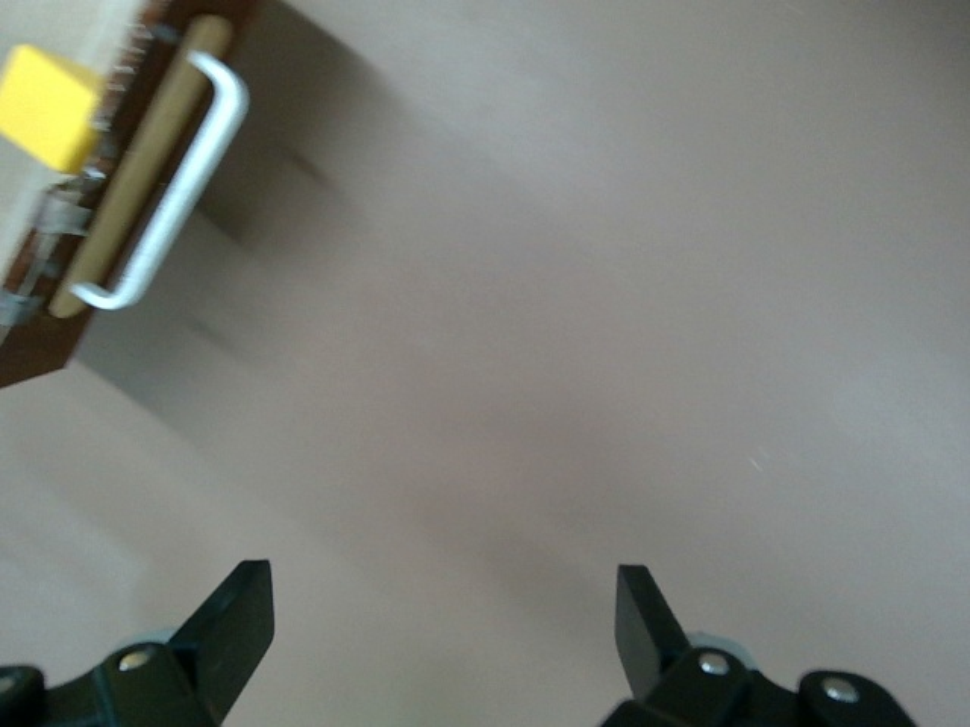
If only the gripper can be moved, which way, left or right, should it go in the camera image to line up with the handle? left
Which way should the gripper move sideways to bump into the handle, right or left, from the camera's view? left
